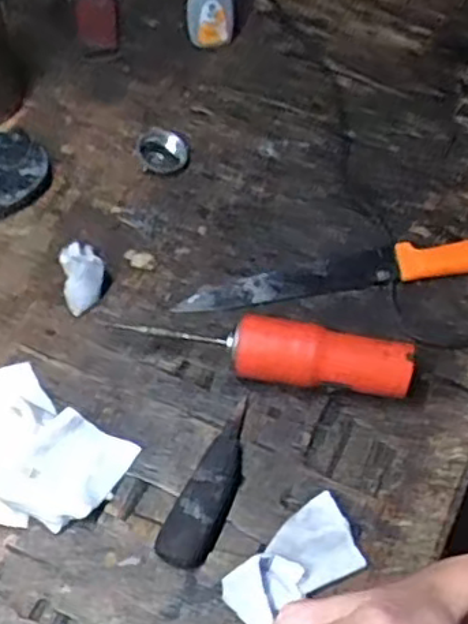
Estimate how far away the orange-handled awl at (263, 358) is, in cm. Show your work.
Edge pixels: (111, 326), (414, 372)
True size: about 22.3 cm
Size in pixels = sqrt((414 - 111)^2 + (372 - 326)^2) = 306 px
Focal length: about 760 px
Distance = focal length * true size / size in pixels = 760 * 22.3 / 306 = 55.4 cm
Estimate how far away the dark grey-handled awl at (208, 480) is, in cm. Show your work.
Edge pixels: (247, 399), (165, 564)
True size: about 12.5 cm
Size in pixels = sqrt((247 - 165)^2 + (564 - 399)^2) = 184 px
Distance = focal length * true size / size in pixels = 760 * 12.5 / 184 = 51.6 cm
